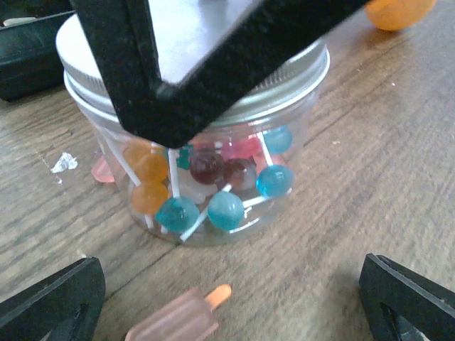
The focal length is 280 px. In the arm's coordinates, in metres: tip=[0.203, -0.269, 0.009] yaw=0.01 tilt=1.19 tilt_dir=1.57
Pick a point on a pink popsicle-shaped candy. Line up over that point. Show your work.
Pink popsicle-shaped candy: at (175, 323)
Going straight down, the gripper lands at: (232, 274)
Offset right in the image ≈ -0.019 m
Offset up in the image ≈ -0.014 m
Image right, in the arm's axes = (cos(yaw), sin(yaw)) = (cos(0.01), sin(0.01)) = (1.000, 0.010)
Image up, in the arm's axes = (-sin(yaw), cos(yaw)) = (-0.010, 1.000)
Move = offset right × image right + offset up × image up = -0.019 × (1.000, 0.010) + (-0.014) × (-0.010, 1.000) = (-0.019, -0.014) m
Goal = tip + move = (0.203, -0.269) + (-0.019, -0.014) = (0.184, -0.283) m
Distance to move = √((-0.019)² + (-0.014)²) = 0.024 m
Lined up before the move (within 0.02 m)? 0.024 ≥ 0.02, so no
